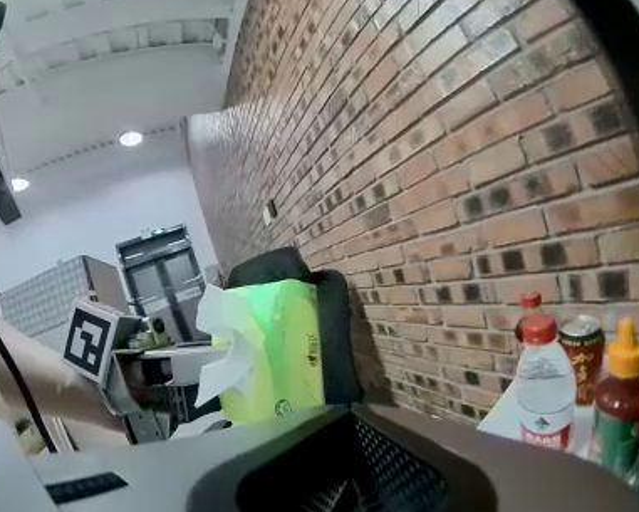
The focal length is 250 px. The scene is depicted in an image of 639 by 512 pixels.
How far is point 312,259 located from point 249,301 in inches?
37.43

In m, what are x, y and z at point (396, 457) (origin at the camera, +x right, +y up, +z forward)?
(0.024, -0.066, 0.065)

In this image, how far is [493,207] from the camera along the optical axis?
15.56 inches

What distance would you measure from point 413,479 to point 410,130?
59.6 cm

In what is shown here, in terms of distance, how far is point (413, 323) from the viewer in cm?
68.0

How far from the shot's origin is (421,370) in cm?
69.9

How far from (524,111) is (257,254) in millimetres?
2017

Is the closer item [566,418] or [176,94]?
[566,418]

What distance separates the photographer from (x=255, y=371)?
19.7 cm

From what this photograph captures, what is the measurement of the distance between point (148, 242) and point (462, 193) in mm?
6135

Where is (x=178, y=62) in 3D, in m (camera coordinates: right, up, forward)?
(-1.042, 1.392, 1.500)

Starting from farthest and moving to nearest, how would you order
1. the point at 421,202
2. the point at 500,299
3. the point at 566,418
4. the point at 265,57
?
the point at 265,57 > the point at 421,202 > the point at 500,299 > the point at 566,418

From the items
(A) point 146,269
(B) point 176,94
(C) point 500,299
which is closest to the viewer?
(C) point 500,299

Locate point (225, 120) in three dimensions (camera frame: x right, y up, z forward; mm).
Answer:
(-776, 1103, 1909)

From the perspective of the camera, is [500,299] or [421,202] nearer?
[500,299]

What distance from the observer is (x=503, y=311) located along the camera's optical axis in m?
0.422

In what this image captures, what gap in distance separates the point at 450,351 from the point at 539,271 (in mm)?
330

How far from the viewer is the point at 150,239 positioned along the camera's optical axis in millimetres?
5079

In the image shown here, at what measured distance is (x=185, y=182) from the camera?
5.240m

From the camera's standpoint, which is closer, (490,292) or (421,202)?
(490,292)

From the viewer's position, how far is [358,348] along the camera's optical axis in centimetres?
103.2

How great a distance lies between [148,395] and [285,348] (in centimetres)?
14.4

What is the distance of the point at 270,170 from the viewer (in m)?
1.314
